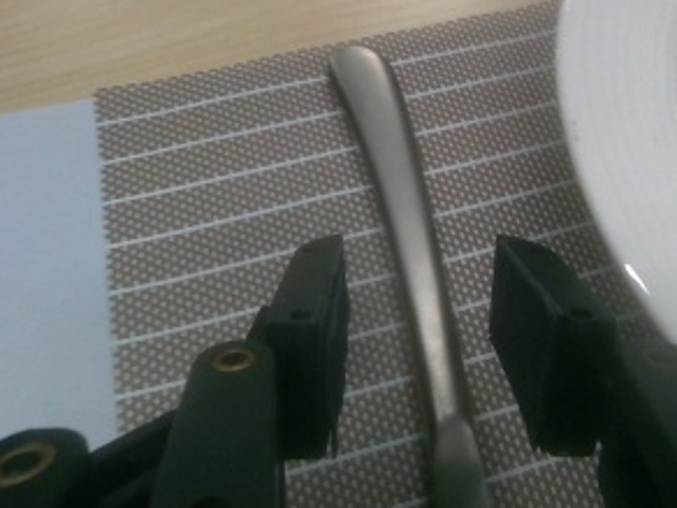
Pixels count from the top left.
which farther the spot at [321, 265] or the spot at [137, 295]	the spot at [137, 295]
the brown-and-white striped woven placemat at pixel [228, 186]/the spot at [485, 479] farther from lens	the brown-and-white striped woven placemat at pixel [228, 186]
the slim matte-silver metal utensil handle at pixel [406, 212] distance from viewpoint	0.130 metres
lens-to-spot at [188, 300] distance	0.127 metres
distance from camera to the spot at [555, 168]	0.134 metres
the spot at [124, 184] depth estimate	0.140 metres
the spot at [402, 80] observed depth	0.147 metres
